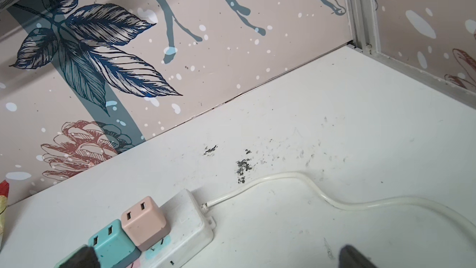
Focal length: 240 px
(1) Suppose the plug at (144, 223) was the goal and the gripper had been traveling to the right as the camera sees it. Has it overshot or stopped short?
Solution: overshot
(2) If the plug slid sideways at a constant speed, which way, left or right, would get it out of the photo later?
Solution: right
